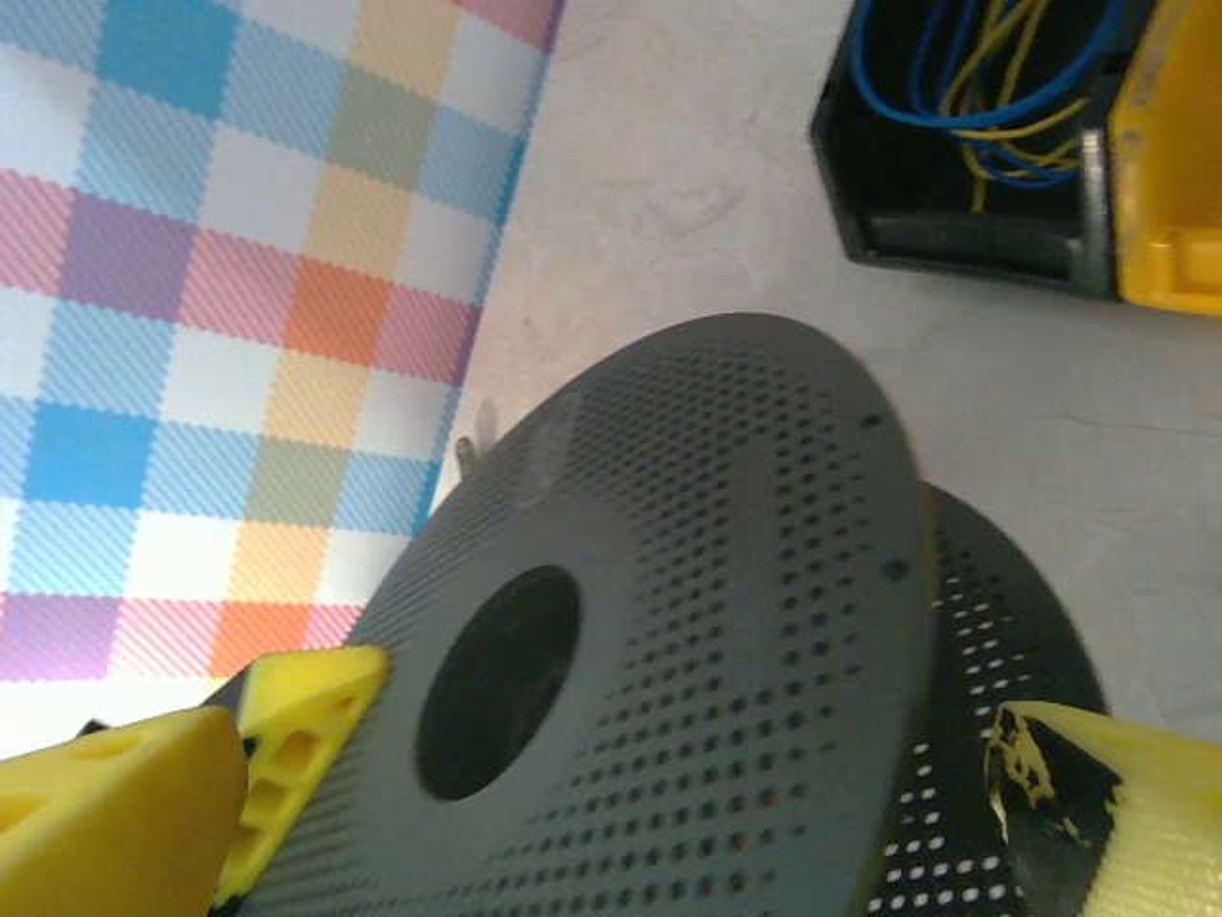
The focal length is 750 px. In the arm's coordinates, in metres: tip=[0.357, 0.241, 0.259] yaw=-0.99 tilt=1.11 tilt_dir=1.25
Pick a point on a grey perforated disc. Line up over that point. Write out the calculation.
Grey perforated disc: at (718, 491)
Where the gripper would land: (695, 740)
Error right in the image ~ -0.011 m (as if seen from straight overhead; perspective puts the point's pixel right of the landing spot)
Error up in the image ~ 0.040 m
Image right, in the arm's axes = (cos(yaw), sin(yaw)) = (cos(-0.99), sin(-0.99)) = (0.549, -0.836)
Image up, in the arm's axes = (-sin(yaw), cos(yaw)) = (0.836, 0.549)
Move = error right * image right + error up * image up = -0.011 * (0.549, -0.836) + 0.040 * (0.836, 0.549) = (0.027, 0.031) m
New position = tip + move = (0.357, 0.241) + (0.027, 0.031) = (0.384, 0.272) m
Length of the move = sqrt(0.027**2 + 0.031**2) = 0.041 m
Lined up before moving (within 0.02 m)? 0.041 >= 0.02, so no
